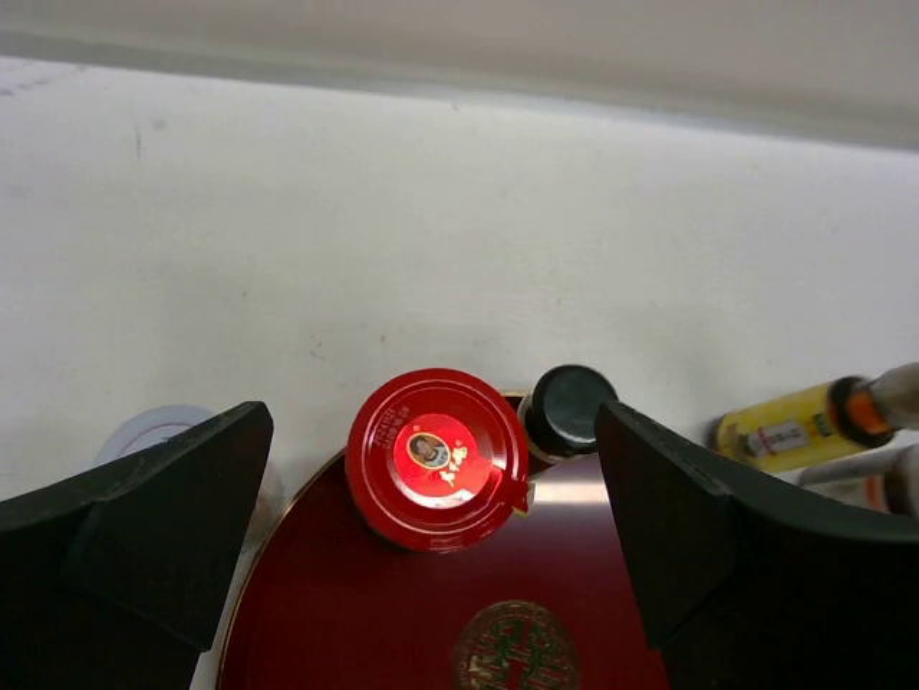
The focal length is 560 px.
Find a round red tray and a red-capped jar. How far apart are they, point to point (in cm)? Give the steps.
Round red tray: at (532, 607), depth ≈ 31.6 cm
Red-capped jar: at (435, 459), depth ≈ 19.9 cm
Offset across the image ≈ 11.8 cm
Depth offset = 31.6 - 19.9 = 11.7 cm
Total distance = sqrt(offset across the image^2 + depth offset^2) = sqrt(11.8^2 + 11.7^2) = 16.6 cm
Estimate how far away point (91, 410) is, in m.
0.317
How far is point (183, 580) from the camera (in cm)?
10.3
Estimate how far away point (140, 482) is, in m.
0.091
